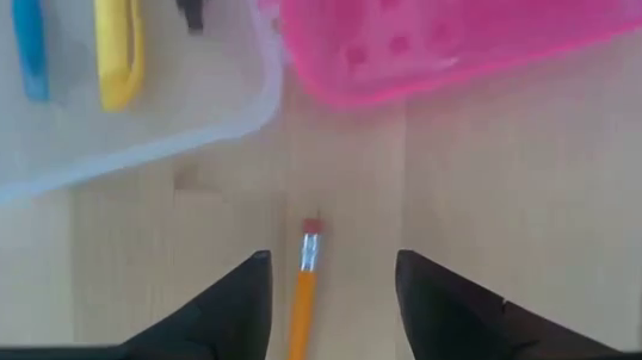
Give the end-effector-frame move to the blue pen at <29, 49>, all three parts. (Unit: centimetres) Round it.
=> left 12 centimeters, up 6 centimeters, forward 7 centimeters
If the gripper moves 2.4 centimeters in the direction it points, is it still short of the yellow pen at <117, 49>, or not? Answer yes or no.
=> yes
Left/right offset of the supply box at <96, 112> with respect to the end effector? (Unit: centimetres) Round it.
=> left 9 centimeters
Is the yellow pen at <117, 49> leftward or rightward of the gripper?
=> left
Along the tool's pointing axis, how far past the tip is the supply box at <96, 112>? (Unit: centimetres) Round it.
=> approximately 6 centimeters
